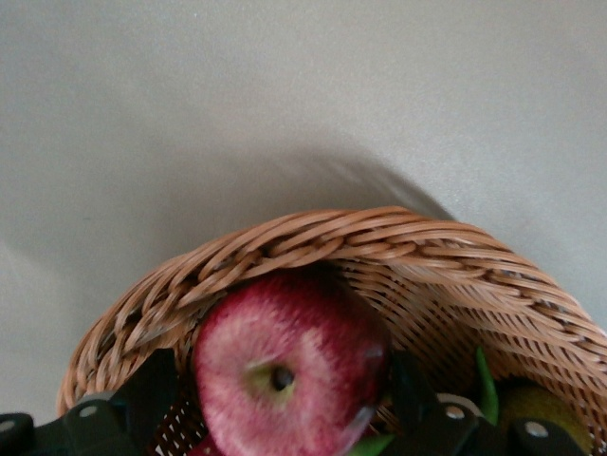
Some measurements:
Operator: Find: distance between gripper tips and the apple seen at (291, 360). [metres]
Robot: Estimated at 0.050 metres.
